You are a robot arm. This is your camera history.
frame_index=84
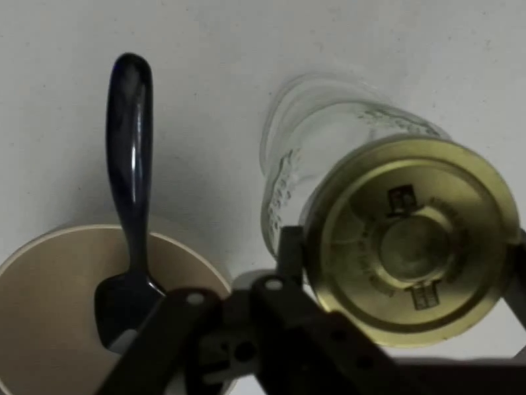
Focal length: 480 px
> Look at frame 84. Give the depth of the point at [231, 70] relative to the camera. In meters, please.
0.305 meters
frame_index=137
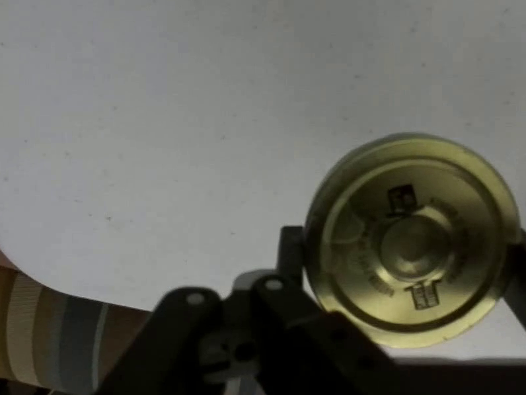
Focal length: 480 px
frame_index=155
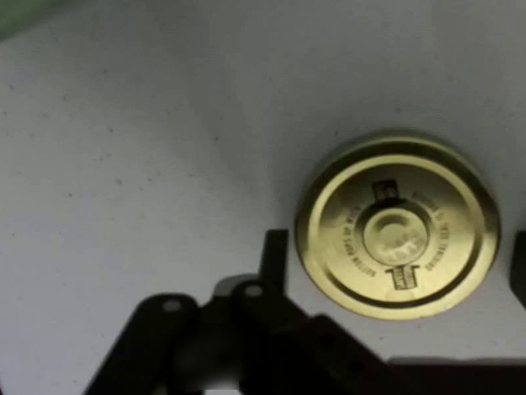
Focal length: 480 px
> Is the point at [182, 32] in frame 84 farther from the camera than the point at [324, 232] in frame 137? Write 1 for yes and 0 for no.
1
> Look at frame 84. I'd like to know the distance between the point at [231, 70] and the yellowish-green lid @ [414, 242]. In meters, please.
0.198 meters
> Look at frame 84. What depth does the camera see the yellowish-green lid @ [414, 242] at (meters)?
0.143 meters
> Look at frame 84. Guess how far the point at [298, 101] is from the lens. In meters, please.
0.292 meters
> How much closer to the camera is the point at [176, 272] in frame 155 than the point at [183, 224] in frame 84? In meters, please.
0.153 meters
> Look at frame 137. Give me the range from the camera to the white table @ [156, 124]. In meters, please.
0.211 meters
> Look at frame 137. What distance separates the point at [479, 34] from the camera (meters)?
0.180 meters
